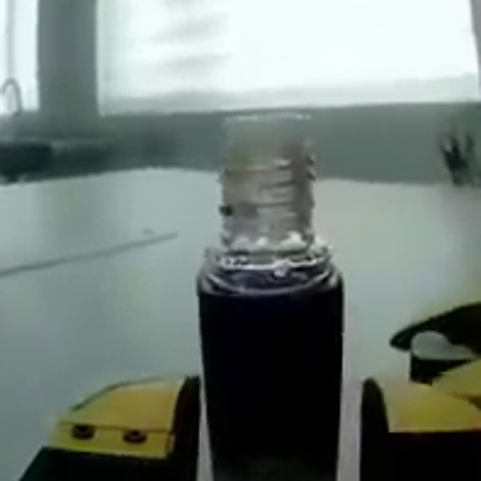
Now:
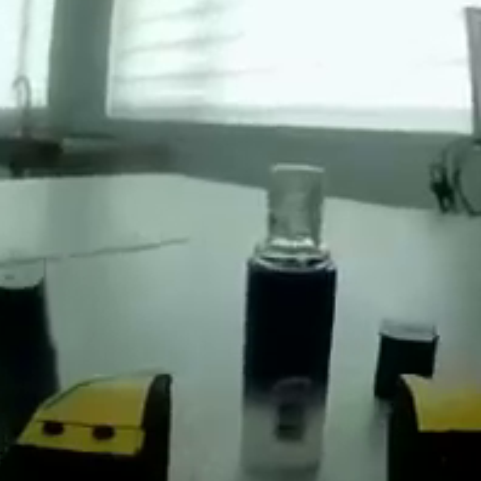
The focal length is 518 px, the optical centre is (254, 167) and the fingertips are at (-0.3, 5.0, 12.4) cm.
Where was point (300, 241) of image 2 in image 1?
[281, 239]
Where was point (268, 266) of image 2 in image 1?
[225, 284]
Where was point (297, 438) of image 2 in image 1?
out of view
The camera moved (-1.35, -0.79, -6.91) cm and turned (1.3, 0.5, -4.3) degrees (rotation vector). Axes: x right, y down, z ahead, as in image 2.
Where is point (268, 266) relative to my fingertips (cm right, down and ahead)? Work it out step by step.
Same point in image 1: (225, 284)
Lens distortion: small
Corrected for the turn = (225, 284) rotated by (-1.3, -0.5, 4.3) degrees = (211, 294)
Parallax in x = 211 - 268 = -57 px
Pixels from centre = 211 - 254 = -43 px
Depth = (focal length * move right - pixels from centre * move ahead) / parallax = (518 * (-1.35) - (-43) * (-6.91)) / (-57) = (-699.3 - 297.13) / (-57) = -996.43 / (-57) = 17.5 cm
Right of the camera = (x - centre x) * depth / focal length = (268 - 254) * 17.5 / 518 = 0.5 cm
Down from the camera = (y - centre y) * depth / focal length = (266 - 167) * 17.5 / 518 = 3.3 cm
Offset = (right, down, depth) - fingertips = (0.5, 3.3, 17.5) - (-0.3, 5.0, 12.4) = (0.8, -1.7, 5.1) cm
Between the fingers? no
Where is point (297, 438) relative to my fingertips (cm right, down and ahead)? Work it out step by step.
Same point in image 1: out of view, so can't triangulate
Depth by eye ~ 17.0 cm
Right of the camera ~ 1.6 cm
Down from the camera ~ 9.9 cm
Offset = (right, down, depth) - fingertips = (1.6, 9.9, 17.0) - (-0.3, 5.0, 12.4) = (1.9, 4.9, 4.6) cm
Between the fingers? no
